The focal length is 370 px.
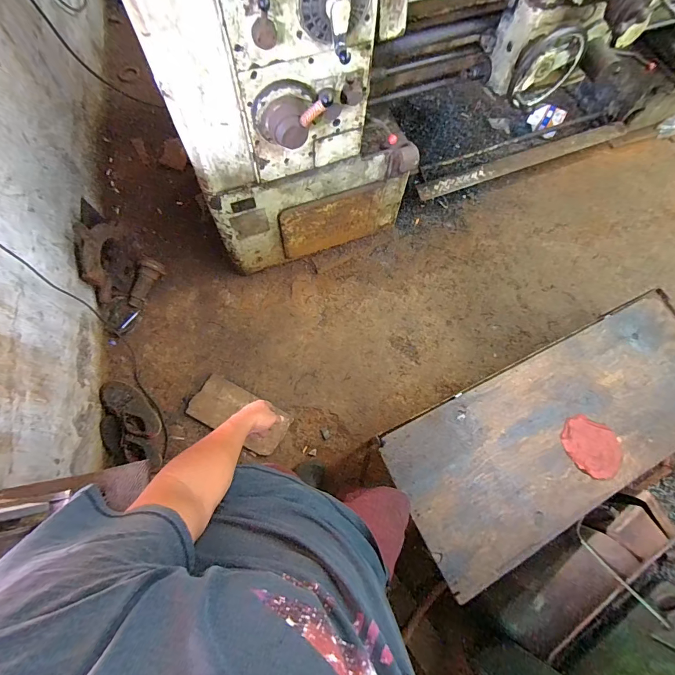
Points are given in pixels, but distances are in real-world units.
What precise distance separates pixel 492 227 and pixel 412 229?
0.417m

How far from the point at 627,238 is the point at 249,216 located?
183.8 cm

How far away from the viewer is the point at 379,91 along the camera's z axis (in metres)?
1.274

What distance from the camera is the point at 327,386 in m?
1.541

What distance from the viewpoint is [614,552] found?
1.007 meters

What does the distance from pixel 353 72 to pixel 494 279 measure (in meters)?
1.116

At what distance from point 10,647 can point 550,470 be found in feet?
4.087

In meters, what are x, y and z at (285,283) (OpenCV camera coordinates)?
(-0.234, -0.245, 1.660)

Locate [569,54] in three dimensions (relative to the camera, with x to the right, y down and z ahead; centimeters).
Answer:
(67.7, -82.7, 107.5)

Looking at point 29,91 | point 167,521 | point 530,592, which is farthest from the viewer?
point 29,91

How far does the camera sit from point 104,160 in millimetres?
1851

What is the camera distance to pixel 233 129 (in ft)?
3.251

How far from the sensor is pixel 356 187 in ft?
4.580

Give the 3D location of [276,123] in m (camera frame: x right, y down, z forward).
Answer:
(-0.160, -0.567, 0.974)

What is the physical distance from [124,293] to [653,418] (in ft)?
6.802

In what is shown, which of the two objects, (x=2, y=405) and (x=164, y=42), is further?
(x=2, y=405)

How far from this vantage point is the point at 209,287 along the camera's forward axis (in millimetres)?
1665

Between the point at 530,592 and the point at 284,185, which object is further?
the point at 284,185

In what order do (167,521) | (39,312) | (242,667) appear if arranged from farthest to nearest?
1. (39,312)
2. (167,521)
3. (242,667)

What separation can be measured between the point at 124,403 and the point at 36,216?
2.418 ft

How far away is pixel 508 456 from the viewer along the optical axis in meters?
1.115

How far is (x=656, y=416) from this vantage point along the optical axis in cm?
121.6

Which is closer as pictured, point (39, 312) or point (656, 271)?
point (39, 312)
